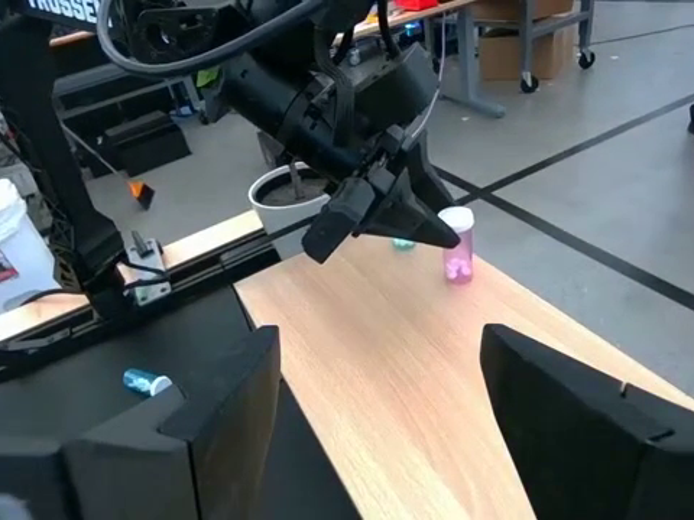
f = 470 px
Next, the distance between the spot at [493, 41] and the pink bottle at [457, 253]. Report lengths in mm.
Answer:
3554 mm.
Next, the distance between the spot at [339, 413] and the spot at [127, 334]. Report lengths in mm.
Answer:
462 mm.
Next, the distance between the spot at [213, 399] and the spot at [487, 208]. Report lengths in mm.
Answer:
2351 mm.
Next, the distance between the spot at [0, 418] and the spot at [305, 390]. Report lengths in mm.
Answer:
479 mm.
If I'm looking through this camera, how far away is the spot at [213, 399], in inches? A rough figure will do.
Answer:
3 in.
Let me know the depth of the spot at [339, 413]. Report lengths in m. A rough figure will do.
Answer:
0.31 m.
